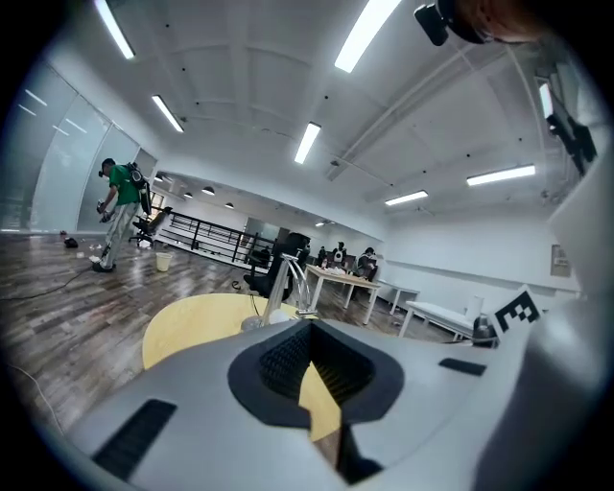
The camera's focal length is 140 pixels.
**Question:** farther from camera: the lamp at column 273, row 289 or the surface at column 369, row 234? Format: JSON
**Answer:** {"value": "surface at column 369, row 234"}

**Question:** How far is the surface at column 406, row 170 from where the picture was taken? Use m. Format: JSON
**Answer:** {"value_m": 2.82}

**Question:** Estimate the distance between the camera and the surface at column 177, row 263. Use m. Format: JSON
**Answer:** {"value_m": 2.35}

